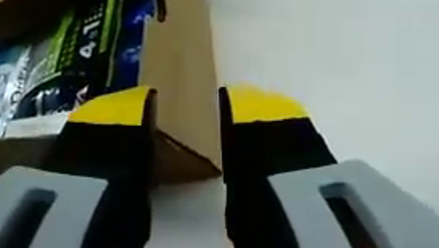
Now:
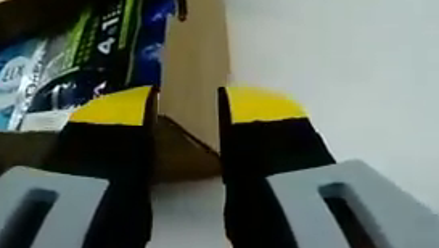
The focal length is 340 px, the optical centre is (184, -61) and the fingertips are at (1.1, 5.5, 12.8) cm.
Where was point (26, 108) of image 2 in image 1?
[11, 115]
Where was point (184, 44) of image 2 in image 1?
[165, 46]
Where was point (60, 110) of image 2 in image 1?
[44, 116]
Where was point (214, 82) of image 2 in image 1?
[204, 84]
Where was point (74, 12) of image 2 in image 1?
[56, 17]
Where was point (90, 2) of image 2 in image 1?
[72, 6]
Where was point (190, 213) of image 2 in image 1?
[187, 215]
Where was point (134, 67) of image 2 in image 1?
[114, 70]
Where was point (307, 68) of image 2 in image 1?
[295, 65]
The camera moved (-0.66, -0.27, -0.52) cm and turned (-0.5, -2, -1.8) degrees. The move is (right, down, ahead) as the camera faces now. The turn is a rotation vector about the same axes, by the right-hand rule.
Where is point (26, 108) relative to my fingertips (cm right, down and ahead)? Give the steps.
In image 1: (11, 115)
Lens distortion: too large to triangulate
Depth by eye: about 23.6 cm
Right of the camera: about -13.3 cm
Down from the camera: about 14.2 cm
Offset = (right, down, depth) - fingertips = (-13.3, 14.2, 23.6) - (1.1, 5.5, 12.8) = (-14.4, 8.7, 10.8) cm
Is that point where the fingertips would close? no
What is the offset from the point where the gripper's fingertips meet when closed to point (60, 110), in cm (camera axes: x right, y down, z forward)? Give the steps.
In image 1: (44, 116)
Lens distortion: too large to triangulate
Depth by eye: about 18.8 cm
Right of the camera: about -8.0 cm
Down from the camera: about 11.0 cm
Offset = (right, down, depth) - fingertips = (-8.0, 11.0, 18.8) - (1.1, 5.5, 12.8) = (-9.1, 5.5, 6.0) cm
Is that point where the fingertips would close? no
